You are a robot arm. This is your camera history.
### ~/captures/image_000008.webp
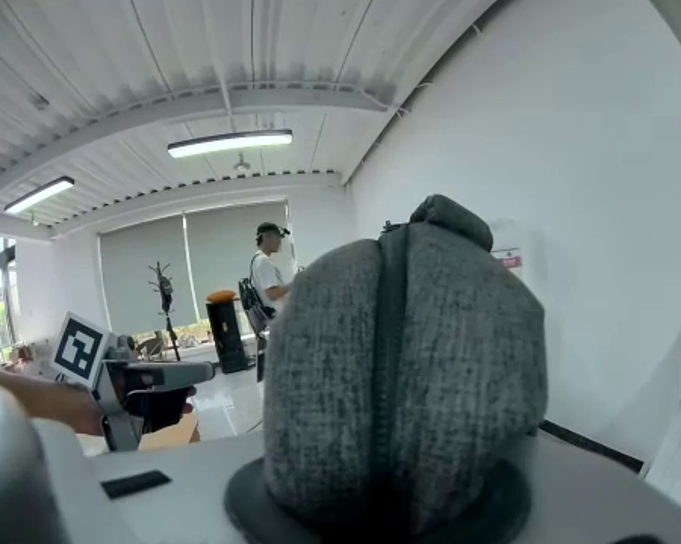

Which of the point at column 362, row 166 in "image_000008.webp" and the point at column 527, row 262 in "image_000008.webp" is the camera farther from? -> The point at column 362, row 166 in "image_000008.webp" lies farther out.
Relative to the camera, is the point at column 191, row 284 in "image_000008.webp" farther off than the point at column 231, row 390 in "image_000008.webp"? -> yes
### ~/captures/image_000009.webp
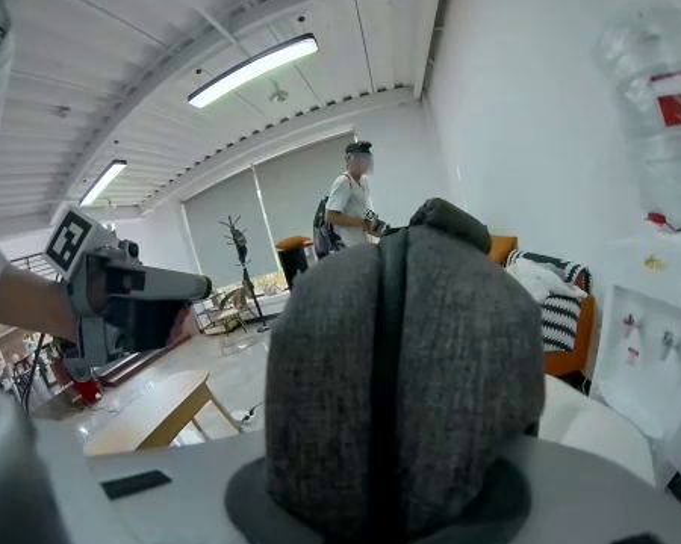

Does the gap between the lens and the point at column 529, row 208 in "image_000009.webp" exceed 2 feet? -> yes
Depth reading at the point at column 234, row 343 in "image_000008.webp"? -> Around 10.0 feet.
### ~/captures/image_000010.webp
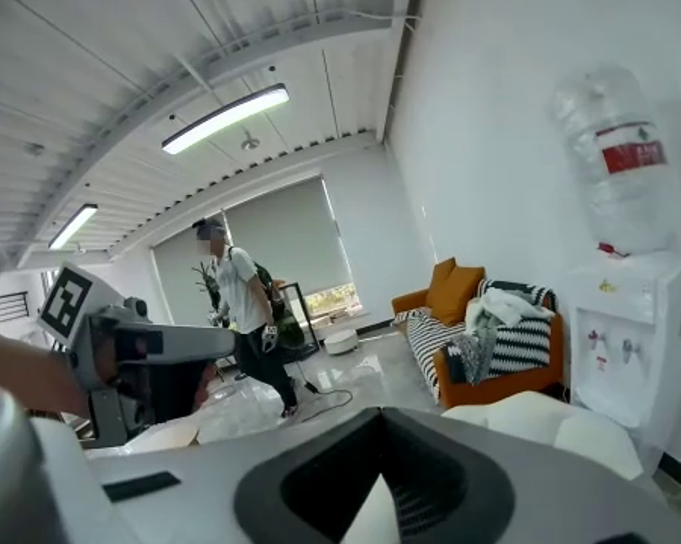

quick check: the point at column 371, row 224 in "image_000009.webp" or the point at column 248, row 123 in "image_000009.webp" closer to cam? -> The point at column 371, row 224 in "image_000009.webp" sits closer.
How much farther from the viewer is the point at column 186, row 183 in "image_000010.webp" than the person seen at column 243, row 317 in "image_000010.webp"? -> The point at column 186, row 183 in "image_000010.webp" sits 4.1 feet further back.
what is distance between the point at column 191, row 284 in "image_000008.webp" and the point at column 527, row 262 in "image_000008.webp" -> They're about 13.4 feet apart.
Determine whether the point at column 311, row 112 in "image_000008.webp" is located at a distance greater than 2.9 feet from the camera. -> yes
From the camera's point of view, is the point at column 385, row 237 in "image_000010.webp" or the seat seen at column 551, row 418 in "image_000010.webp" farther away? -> The point at column 385, row 237 in "image_000010.webp", it's more distant.
